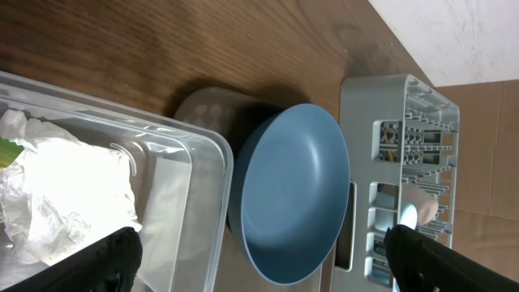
For alignment with the white tissue, the direction of travel is left.
Only counting the approach direction, the white tissue is forward of the fingertip plane by 2.3 inches.
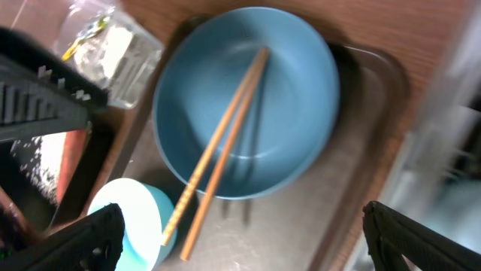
For alignment with the chopstick at pixel (189,189), the direction of travel is left.
Only counting the approach direction, the light-blue cup at pixel (128,195) is forward of the fingertip plane by 7.5 inches.
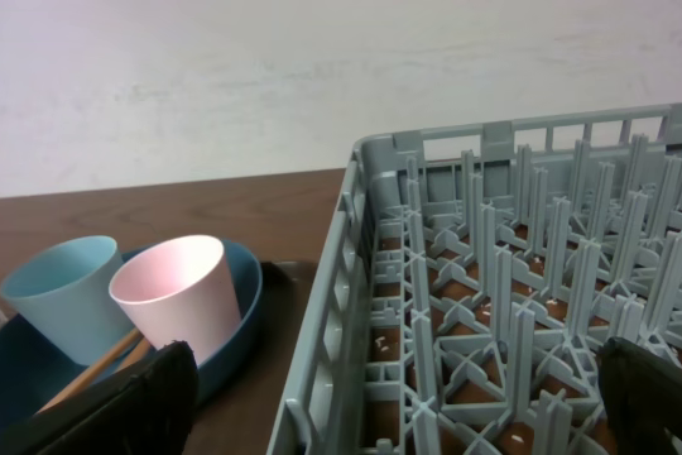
For alignment with the pink cup, the direction of travel is left.
Only counting the approach direction, the pink cup is forward of the fingertip plane by 5.6 inches.
